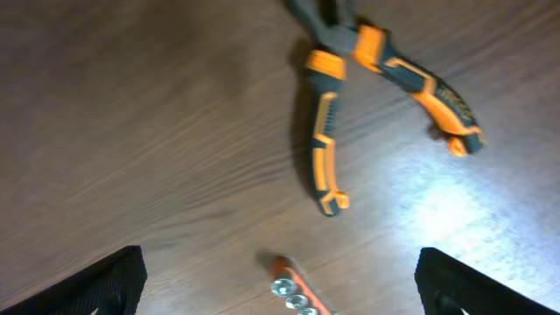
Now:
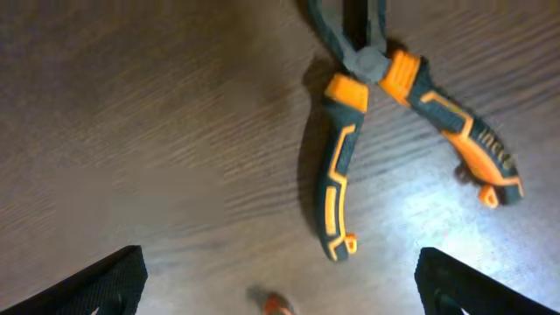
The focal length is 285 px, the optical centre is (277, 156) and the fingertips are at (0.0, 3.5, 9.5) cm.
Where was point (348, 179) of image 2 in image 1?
[335, 144]
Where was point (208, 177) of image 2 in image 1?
[212, 152]
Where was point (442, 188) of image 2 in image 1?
[417, 146]
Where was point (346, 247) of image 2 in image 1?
[337, 203]
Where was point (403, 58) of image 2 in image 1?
[369, 31]
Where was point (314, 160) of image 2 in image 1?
[304, 128]
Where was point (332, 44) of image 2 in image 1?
[308, 24]
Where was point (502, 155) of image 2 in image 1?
[461, 107]
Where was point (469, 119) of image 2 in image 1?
[430, 79]
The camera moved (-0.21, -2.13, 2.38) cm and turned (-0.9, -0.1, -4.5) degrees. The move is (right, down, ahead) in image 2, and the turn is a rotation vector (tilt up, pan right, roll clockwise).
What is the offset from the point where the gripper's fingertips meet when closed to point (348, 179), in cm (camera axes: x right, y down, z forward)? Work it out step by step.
Match in image 1: (335, 144)
Lens distortion: small
Without the rotation = (335, 144) rotated by (0.9, 0.1, 4.5) degrees = (336, 144)
Shift in y = 144 − 179 = -35 px
Pixels from centre = 144 − 156 = -12 px
Depth = (focal length × move down − pixels from centre × move ahead) / shift = (285 × (-2.13) − (-12) × 2.38) / (-35) = (-607.05 − (-28.56)) / (-35) = -578.49 / (-35) = 16.5 cm
Right of the camera = (x − centre x) × depth / focal length = (348 − 277) × 16.5 / 285 = 4.1 cm
Down from the camera = (y − centre y) × depth / focal length = (179 − 156) × 16.5 / 285 = 1.3 cm
Offset = (right, down, depth) − fingertips = (4.1, 1.3, 16.5) − (0.0, 3.5, 9.5) = (4.1, -2.2, 7.0) cm
If I closed now, would that point be between the fingertips? no
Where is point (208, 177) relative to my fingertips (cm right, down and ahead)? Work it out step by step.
Match in image 1: (212, 152)
Lens distortion: small
Without the rotation = (212, 152) rotated by (0.9, 0.1, 4.5) degrees = (213, 142)
Shift in y = 142 − 177 = -35 px
Pixels from centre = 142 − 156 = -14 px
Depth = (focal length × move down − pixels from centre × move ahead) / shift = (285 × (-2.13) − (-14) × 2.38) / (-35) = (-607.05 − (-33.32)) / (-35) = -573.73 / (-35) = 16.4 cm
Right of the camera = (x − centre x) × depth / focal length = (208 − 277) × 16.4 / 285 = -4.0 cm
Down from the camera = (y − centre y) × depth / focal length = (177 − 156) × 16.4 / 285 = 1.2 cm
Offset = (right, down, depth) − fingertips = (-4.0, 1.2, 16.4) − (0.0, 3.5, 9.5) = (-4.0, -2.3, 6.9) cm
If I closed now, would that point be between the fingertips? no
